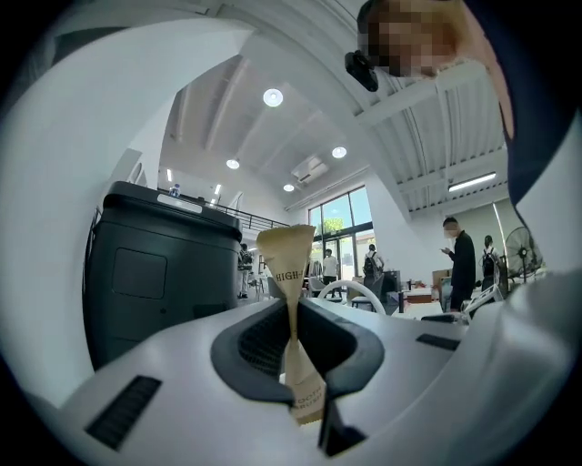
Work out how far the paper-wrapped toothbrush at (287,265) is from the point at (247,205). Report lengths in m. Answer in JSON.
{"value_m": 6.46}
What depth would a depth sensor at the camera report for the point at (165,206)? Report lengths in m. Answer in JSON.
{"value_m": 0.28}
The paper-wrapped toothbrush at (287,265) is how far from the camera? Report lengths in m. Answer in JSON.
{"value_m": 0.10}
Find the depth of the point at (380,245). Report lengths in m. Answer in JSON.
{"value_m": 4.14}
